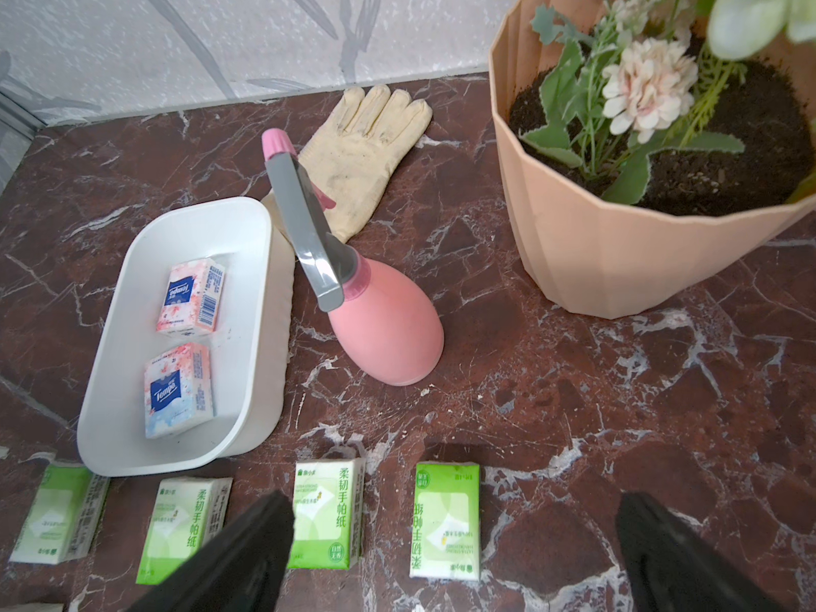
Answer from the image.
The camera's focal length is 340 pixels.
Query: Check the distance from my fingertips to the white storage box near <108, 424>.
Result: Close to 15.4 inches.
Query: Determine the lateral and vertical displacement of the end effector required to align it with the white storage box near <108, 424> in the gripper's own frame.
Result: Move 12.6 inches left and 5.6 inches down.
